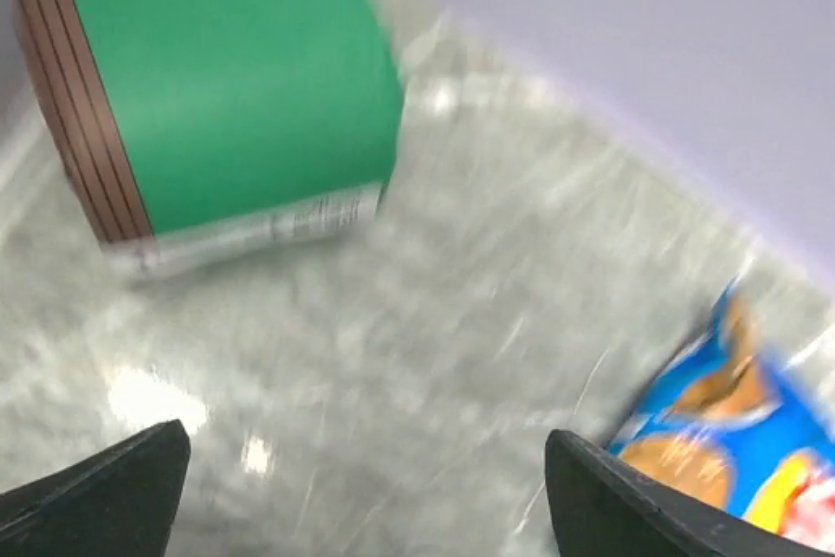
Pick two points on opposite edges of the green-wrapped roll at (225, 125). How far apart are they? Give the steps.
Real size: about 11.3 cm
Endpoints: (47, 125), (398, 125)
Apparent size = 398 - 47 = 351 px
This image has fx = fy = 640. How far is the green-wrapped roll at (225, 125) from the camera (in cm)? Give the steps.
Depth = focal length * real size / apparent size = 640 * 11.3 / 351 = 20.6 cm
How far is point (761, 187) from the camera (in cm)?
35.6
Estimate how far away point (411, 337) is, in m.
0.320
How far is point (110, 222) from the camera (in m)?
0.203
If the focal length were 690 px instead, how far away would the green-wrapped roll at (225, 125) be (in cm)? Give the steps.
Depth = focal length * real size / apparent size = 690 * 11.3 / 351 = 22.2 cm
